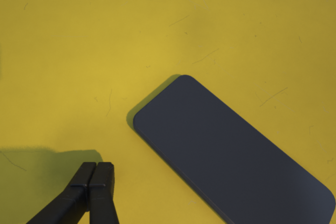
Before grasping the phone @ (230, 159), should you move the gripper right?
yes

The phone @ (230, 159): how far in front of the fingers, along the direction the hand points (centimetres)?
~1.3 cm

